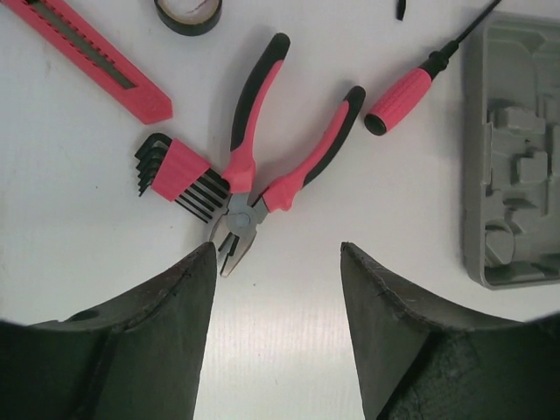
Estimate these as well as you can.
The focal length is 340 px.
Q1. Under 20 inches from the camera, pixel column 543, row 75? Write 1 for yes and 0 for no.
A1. 1

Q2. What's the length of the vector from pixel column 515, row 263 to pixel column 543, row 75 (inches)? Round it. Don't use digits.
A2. six inches

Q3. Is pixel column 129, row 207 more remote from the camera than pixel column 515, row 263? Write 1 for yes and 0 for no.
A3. 0

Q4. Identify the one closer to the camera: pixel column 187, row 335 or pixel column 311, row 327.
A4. pixel column 187, row 335

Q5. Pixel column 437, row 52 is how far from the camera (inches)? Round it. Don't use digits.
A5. ten inches

